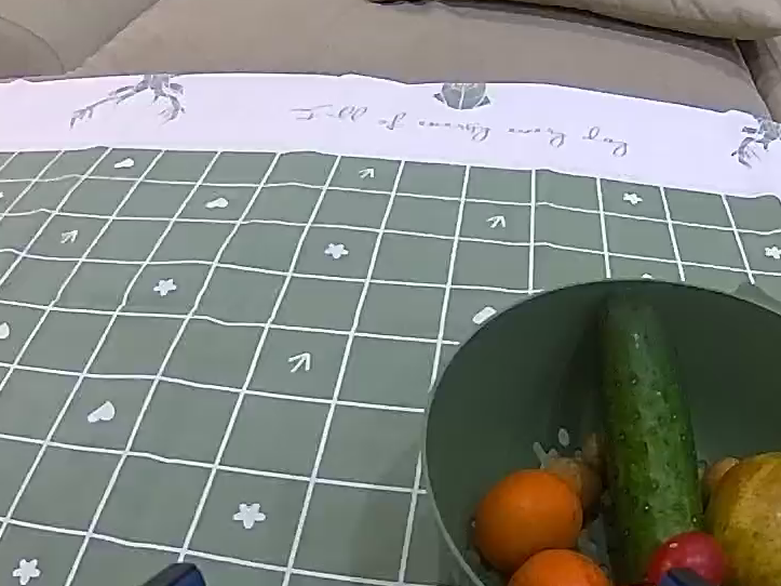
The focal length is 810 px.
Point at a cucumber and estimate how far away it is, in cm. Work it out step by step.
Pixel: (651, 453)
Edges: (607, 444), (692, 435)
Size in pixels = sqrt((692 - 607)^2 + (444 - 435)^2) = 85 px
Physical size ≈ 3.5 cm
Distance from the camera = focal length * physical size / size in pixels = 810 * 3.5 / 85 = 33.4 cm
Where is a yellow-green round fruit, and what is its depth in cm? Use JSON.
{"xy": [778, 521], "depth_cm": 28.5}
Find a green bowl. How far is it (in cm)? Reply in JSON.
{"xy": [759, 384], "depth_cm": 34.2}
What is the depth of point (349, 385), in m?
0.413
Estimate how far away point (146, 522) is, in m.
0.347
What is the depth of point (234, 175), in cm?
56.3
